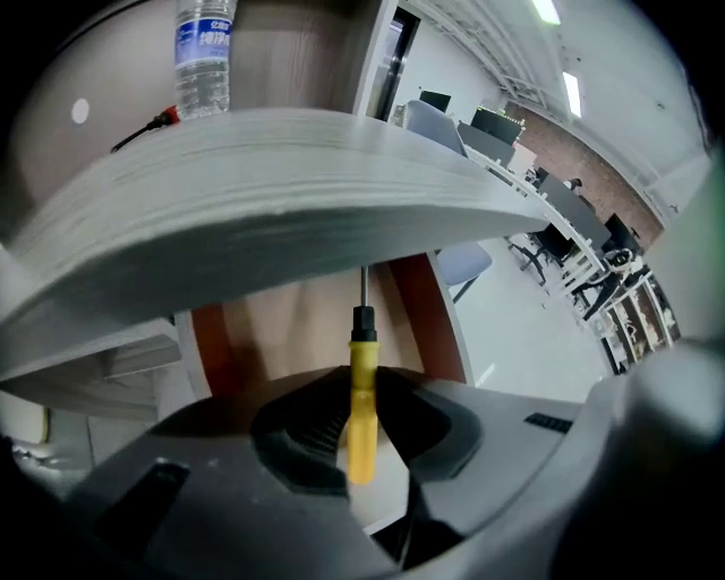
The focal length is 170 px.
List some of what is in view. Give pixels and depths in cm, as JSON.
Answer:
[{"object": "screwdriver", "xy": [360, 407], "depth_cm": 10.5}, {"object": "open drawer", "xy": [299, 329], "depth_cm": 14.0}]

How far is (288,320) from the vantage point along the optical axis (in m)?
0.139

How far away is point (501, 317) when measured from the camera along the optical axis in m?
1.061

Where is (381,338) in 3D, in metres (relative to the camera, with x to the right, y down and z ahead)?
(0.019, 0.050, 0.168)

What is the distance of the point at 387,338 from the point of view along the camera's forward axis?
171 millimetres

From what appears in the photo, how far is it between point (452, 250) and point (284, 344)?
622 mm

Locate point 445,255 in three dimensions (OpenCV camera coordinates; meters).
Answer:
(0.287, -0.116, 0.550)

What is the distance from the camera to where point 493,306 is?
3.629 ft

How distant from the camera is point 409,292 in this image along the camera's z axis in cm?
17.8

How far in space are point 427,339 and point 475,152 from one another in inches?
92.72

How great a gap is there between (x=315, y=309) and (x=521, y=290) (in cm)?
201.0

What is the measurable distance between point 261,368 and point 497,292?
1.633m

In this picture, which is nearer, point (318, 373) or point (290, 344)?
point (318, 373)

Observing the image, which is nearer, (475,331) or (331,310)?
(331,310)

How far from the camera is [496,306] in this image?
1.117 meters

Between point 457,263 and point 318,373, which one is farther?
point 457,263

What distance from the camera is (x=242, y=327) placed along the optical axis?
0.122m

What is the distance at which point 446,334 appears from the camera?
14.7cm
